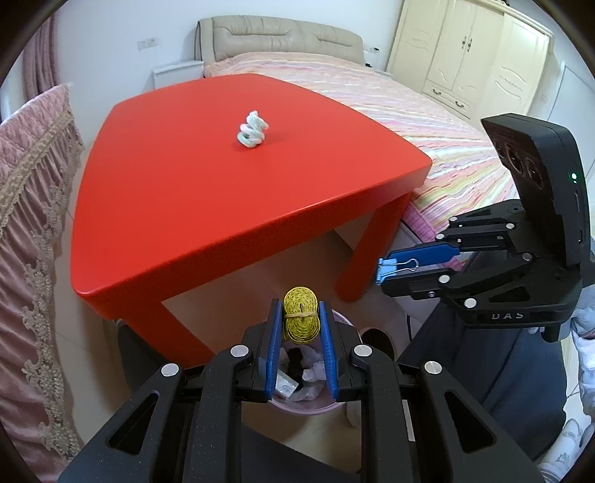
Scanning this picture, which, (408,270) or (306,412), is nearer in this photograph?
(408,270)

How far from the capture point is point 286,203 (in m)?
0.200

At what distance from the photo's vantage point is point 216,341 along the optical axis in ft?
1.788

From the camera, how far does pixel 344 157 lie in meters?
0.269

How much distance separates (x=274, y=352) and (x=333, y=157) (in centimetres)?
24.6

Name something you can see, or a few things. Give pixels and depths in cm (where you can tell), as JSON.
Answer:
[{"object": "striped cover", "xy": [428, 123], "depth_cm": 75.7}, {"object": "yellow rolled tape measure", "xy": [300, 316], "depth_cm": 11.6}, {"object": "pink lace-trimmed cover", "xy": [34, 230]}, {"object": "pink trash bin", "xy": [316, 403], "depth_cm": 42.6}, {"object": "crumpled white-green wad", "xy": [253, 131], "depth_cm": 24.3}, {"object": "red table", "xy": [223, 193], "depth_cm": 19.8}]

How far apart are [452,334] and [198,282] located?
0.339m

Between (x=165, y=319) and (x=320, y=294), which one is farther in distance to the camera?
(x=320, y=294)

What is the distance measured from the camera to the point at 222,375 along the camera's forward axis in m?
0.066

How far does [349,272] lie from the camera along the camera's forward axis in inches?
23.80

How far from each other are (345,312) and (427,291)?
540mm

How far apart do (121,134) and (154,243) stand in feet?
1.039

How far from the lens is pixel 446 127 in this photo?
2.677ft

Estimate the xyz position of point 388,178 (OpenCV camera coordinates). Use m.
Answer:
(0.108, -0.090, 0.255)

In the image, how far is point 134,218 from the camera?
0.547 ft

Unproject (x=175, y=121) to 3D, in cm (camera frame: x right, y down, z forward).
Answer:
(-21.3, -22.4, 30.3)

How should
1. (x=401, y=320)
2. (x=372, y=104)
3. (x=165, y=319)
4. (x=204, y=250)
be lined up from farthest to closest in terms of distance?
(x=372, y=104)
(x=401, y=320)
(x=165, y=319)
(x=204, y=250)

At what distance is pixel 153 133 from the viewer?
0.273m
